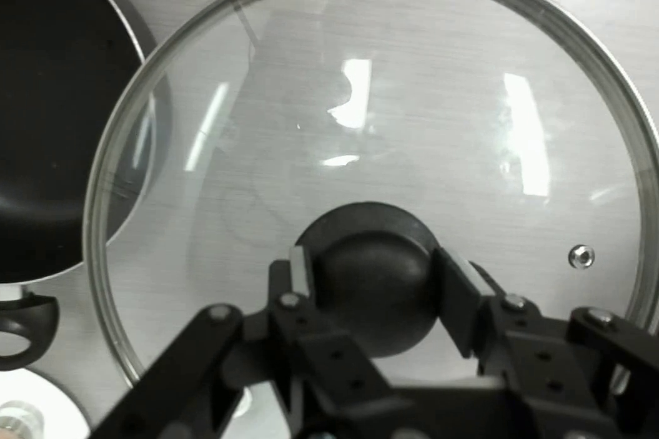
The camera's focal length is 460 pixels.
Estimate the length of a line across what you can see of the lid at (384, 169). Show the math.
True span ≈ 25.0 cm
Endpoints: (86, 199), (658, 142)
Span in the image = √((658 − 86)² + (199 − 142)²) = 575 px
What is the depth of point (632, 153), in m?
0.193
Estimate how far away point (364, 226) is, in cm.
15.8
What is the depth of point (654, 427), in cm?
10.2
